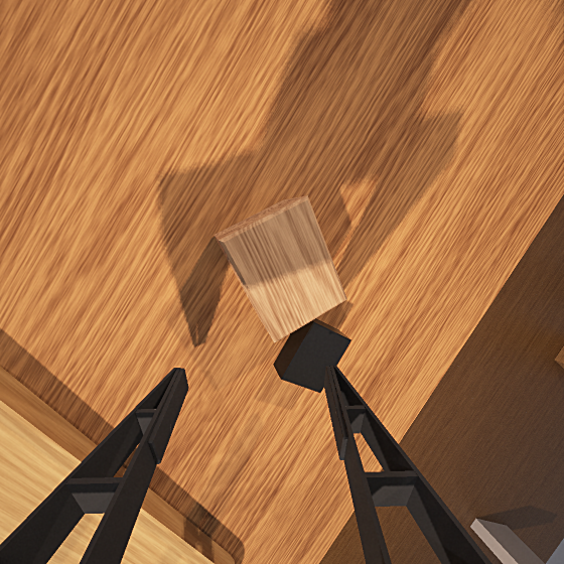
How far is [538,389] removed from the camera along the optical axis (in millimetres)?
1791

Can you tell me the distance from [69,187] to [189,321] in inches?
2.98

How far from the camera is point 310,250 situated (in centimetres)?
10.8

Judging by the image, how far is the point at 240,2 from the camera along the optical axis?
0.108 metres

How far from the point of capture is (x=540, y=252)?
56.94 inches

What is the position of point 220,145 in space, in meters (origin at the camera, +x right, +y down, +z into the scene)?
(-0.028, -0.062, 0.118)

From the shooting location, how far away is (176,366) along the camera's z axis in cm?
13.6

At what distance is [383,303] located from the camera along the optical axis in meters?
0.169

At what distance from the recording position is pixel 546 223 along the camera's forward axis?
55.25 inches

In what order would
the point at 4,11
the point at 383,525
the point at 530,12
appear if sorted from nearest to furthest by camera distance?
the point at 4,11 → the point at 530,12 → the point at 383,525

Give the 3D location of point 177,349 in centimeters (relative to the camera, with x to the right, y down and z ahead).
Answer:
(-5.4, 3.5, 13.4)

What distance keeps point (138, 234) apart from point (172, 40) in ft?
0.260

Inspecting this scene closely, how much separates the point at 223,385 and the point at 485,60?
9.50 inches

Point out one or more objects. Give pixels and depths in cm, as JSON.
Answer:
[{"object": "block", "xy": [283, 265], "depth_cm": 10.6}]

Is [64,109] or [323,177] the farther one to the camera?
[323,177]

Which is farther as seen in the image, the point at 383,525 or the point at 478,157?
the point at 383,525

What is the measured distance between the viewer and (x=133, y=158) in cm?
10.9

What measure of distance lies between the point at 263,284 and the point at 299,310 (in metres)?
0.021
